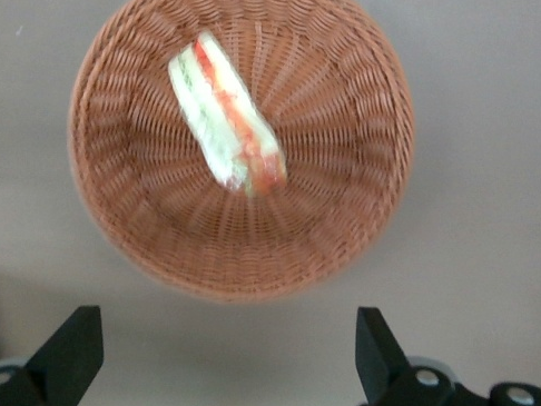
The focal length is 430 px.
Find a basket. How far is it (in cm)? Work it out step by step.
Location: (320, 68)
Edges: (78, 185), (403, 76)
Size in pixels = sqrt((403 - 78)**2 + (185 - 76)**2) = 343 px
Physical size ~ 29.1 cm
Distance from the camera = focal length * physical size / size in pixels = 430 * 29.1 / 343 = 36.5 cm
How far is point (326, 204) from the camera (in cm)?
42.5
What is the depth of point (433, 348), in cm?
48.6
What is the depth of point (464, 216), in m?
0.443
